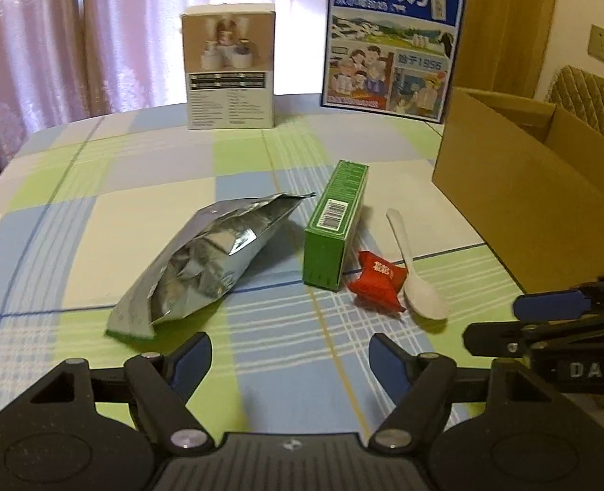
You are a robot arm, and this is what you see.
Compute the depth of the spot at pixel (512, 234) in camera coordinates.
0.299 metres
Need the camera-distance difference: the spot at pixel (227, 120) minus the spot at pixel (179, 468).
0.444 metres
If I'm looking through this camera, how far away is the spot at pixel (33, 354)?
0.210 metres
